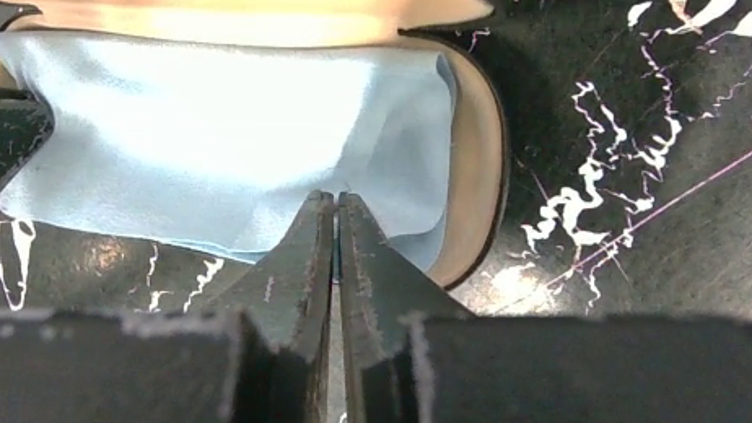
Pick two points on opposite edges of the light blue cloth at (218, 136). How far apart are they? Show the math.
Real span ~ 5.6 cm
Endpoints: (212, 252), (223, 46)
Span in the image = sqrt((223 - 212)**2 + (252 - 46)**2) = 206 px
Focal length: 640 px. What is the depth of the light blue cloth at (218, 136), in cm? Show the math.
Depth = focal length * real span / span in the image = 640 * 5.6 / 206 = 17.4 cm
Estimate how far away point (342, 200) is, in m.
0.14
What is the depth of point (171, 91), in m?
0.18
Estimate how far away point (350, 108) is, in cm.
15.8
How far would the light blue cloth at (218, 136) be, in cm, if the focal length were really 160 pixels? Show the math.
Depth = focal length * real span / span in the image = 160 * 5.6 / 206 = 4.3 cm
